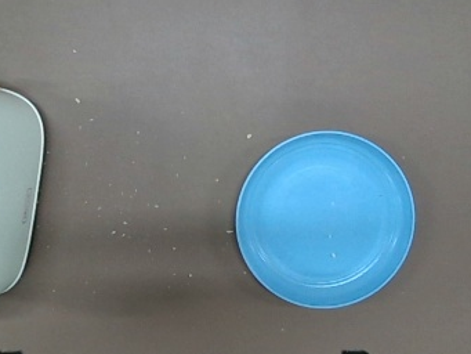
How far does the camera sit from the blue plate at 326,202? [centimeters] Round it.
61 centimeters
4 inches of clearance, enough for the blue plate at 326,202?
No
